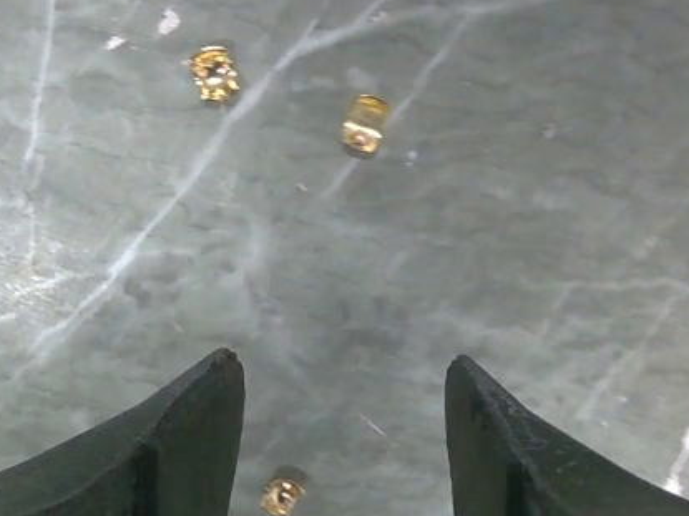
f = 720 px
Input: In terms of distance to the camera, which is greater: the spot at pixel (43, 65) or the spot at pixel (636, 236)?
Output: The spot at pixel (636, 236).
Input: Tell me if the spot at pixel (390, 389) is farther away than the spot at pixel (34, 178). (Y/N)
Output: Y.
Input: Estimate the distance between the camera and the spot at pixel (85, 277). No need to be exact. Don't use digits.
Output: One hundred eighty-six millimetres.
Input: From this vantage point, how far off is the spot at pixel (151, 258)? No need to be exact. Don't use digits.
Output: One hundred eighty-seven millimetres.
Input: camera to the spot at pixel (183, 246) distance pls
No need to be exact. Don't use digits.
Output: One hundred eighty-seven millimetres.
